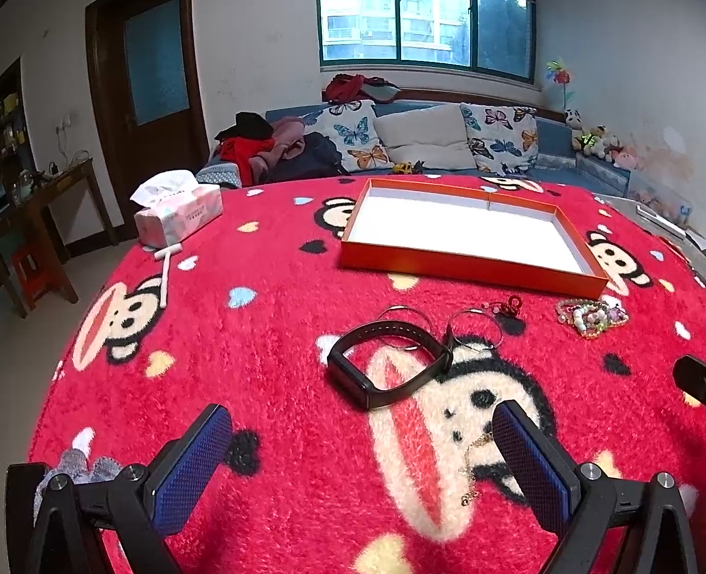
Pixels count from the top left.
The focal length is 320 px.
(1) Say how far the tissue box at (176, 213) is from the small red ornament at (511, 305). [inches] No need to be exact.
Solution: 17
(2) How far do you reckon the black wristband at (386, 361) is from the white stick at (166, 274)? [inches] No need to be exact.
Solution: 11
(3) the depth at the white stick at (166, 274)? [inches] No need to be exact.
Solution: 13
